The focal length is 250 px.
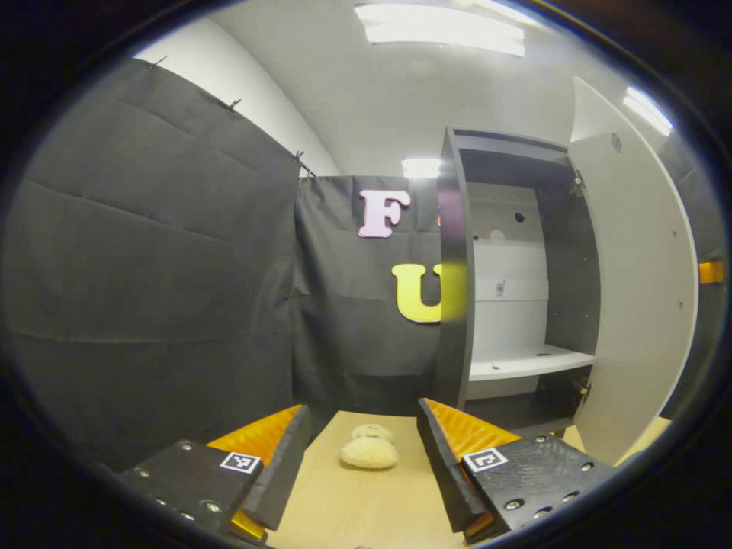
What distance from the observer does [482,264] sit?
2.236 ft

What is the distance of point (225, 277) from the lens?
0.758 m

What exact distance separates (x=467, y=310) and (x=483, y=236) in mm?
398

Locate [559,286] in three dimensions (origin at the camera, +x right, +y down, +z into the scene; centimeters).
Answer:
(58.0, 3.7, 56.3)

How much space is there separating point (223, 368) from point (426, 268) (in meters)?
1.004

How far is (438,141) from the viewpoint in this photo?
7.542 feet

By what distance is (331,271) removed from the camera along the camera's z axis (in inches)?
45.10

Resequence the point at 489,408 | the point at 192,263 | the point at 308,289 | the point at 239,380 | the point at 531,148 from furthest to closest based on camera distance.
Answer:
1. the point at 308,289
2. the point at 239,380
3. the point at 192,263
4. the point at 489,408
5. the point at 531,148

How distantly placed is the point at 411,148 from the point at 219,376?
299.5 cm

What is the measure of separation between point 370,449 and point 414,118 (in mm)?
2784

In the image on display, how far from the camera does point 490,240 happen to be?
2.262 feet

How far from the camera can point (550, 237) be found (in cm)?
61.5

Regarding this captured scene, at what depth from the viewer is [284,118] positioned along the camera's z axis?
1.642 metres

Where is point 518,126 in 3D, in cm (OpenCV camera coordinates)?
(154.0, -165.8, 163.2)

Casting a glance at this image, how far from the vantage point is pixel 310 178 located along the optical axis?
4.455 ft

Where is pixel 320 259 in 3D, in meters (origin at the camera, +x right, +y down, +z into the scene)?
(-0.216, -0.081, 1.147)

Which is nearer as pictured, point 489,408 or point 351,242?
point 489,408

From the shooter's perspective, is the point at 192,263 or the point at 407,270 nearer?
the point at 192,263

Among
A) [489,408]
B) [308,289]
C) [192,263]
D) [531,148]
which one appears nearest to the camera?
[531,148]

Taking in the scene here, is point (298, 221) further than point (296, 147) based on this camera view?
No

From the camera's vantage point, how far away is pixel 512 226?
0.684m

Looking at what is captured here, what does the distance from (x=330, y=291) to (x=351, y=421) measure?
64.8cm

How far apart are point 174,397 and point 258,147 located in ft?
3.957
